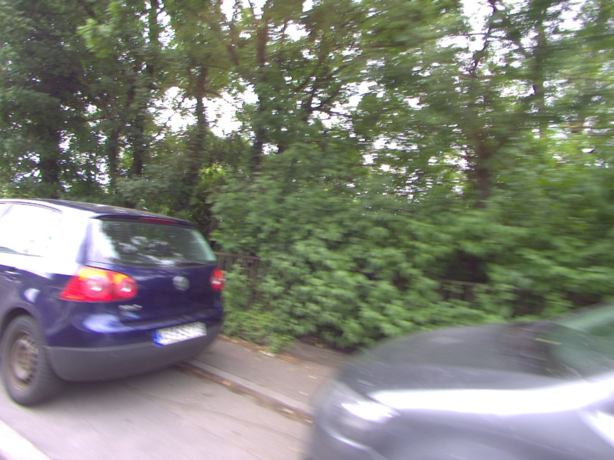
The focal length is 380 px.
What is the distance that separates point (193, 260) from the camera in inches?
140

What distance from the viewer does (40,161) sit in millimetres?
7486

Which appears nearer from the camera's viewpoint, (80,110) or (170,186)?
(170,186)

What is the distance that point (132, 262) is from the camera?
286cm

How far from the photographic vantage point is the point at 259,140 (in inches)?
216

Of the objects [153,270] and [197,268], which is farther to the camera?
[197,268]

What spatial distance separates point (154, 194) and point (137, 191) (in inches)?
9.8

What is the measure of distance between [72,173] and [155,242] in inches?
210

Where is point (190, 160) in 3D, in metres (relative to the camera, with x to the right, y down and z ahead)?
(-2.15, -1.22, 6.83)

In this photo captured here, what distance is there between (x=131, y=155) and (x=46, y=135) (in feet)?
6.05

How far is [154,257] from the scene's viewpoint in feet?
11.6

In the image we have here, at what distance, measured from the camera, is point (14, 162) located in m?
7.62

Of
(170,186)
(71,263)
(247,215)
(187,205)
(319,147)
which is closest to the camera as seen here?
(71,263)

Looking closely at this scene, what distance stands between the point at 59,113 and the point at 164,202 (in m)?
2.98

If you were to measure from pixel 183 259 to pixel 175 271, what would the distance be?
0.49m

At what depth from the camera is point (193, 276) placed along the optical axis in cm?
323

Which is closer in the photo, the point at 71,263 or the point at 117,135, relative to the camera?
the point at 71,263

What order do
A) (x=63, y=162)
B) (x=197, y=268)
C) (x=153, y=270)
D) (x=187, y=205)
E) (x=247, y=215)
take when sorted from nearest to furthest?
1. (x=153, y=270)
2. (x=197, y=268)
3. (x=247, y=215)
4. (x=187, y=205)
5. (x=63, y=162)

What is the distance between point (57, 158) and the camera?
7236 mm

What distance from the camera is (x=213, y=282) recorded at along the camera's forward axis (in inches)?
139

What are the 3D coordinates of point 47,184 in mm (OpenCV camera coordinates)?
(-5157, -854, 7340)

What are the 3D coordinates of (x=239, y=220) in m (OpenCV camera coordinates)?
(-1.00, -0.12, 5.45)

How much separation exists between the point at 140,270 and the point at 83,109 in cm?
726
